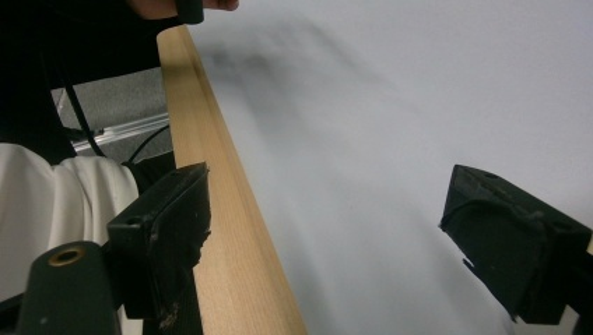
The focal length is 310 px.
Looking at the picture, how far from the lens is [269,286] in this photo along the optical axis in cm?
19.6

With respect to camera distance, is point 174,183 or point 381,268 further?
point 381,268

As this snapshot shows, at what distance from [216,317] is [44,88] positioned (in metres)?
0.37

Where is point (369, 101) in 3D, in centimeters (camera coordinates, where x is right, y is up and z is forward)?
(7.0, 6.2, 28.7)

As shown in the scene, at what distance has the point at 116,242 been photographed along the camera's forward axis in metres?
0.06

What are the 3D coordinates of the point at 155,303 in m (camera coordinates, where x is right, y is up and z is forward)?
(-0.031, -0.031, 0.068)

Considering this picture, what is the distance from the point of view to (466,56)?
0.32 metres

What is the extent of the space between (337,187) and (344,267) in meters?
0.06

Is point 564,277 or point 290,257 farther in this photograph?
point 290,257

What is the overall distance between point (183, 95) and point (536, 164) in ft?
1.13

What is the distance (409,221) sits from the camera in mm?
200

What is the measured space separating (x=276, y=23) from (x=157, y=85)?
4.209ft

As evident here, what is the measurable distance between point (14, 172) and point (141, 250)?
270mm

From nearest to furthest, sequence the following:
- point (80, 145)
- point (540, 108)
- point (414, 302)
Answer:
point (414, 302) < point (540, 108) < point (80, 145)

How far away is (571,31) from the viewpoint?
1.091 ft

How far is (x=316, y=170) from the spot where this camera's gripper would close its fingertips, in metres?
0.12

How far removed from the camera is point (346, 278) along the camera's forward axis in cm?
18.0

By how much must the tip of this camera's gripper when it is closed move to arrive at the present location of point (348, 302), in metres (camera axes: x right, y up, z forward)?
(0.021, -0.070, 0.059)

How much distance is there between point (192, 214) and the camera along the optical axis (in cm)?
8.2

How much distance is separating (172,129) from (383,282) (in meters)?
0.25

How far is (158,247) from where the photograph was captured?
67 millimetres

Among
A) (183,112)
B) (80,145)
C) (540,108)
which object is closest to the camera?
(540,108)

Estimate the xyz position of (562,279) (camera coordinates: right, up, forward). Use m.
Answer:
(0.057, -0.024, 0.065)

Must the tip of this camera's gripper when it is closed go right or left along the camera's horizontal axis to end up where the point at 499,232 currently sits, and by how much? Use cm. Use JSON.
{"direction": "right", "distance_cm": 4.2}

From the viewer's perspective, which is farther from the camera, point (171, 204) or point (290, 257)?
point (290, 257)

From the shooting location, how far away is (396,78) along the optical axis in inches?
12.04

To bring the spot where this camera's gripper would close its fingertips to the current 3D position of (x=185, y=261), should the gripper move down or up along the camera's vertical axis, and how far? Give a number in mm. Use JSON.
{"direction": "down", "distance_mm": 18}
